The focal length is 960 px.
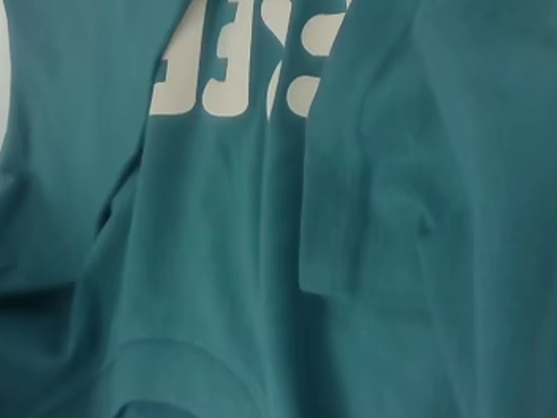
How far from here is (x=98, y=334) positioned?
0.40 metres

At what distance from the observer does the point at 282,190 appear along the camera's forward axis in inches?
11.93

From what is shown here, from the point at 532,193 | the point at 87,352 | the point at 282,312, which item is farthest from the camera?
the point at 87,352

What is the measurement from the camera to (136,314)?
37.6 centimetres

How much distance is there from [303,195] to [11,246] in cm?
21.9

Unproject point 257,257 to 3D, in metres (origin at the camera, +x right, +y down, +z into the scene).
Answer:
(-0.007, 0.016, 0.316)

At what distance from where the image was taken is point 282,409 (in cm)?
28.4

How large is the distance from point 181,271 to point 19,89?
200 millimetres

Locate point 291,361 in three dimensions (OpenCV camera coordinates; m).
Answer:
(0.004, 0.046, 0.287)

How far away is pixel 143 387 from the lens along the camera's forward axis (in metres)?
0.37

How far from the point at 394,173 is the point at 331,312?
0.05 m

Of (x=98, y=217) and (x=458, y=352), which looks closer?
(x=458, y=352)

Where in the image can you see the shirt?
(507,227)

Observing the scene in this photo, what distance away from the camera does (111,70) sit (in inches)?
16.70

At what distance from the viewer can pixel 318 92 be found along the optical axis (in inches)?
11.57

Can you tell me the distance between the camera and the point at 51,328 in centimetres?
42.7

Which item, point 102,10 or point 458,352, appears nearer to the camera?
point 458,352

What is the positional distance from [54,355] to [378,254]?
0.654 feet
